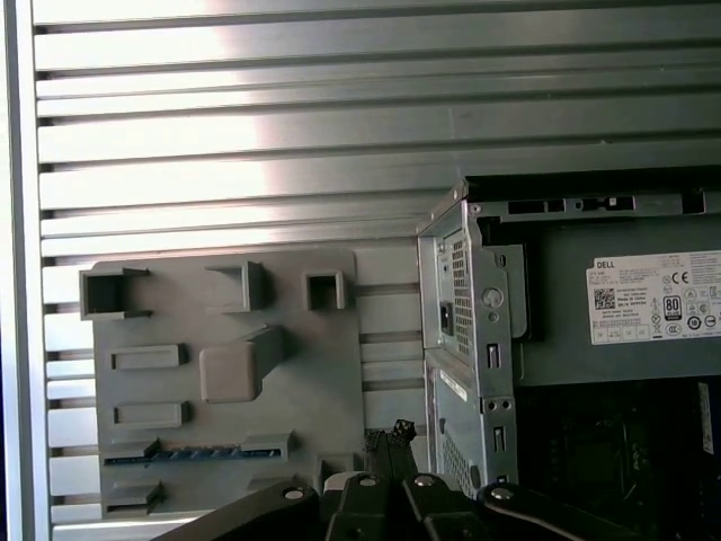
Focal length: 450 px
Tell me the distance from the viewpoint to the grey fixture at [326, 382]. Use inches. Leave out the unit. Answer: 14.5
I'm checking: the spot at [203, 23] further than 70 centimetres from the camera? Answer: nope
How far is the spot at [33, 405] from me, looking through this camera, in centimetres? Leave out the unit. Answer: 37.0
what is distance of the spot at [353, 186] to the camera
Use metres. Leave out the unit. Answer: 0.378
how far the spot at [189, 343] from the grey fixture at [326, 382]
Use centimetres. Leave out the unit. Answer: 11.7
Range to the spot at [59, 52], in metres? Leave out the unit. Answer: 0.381
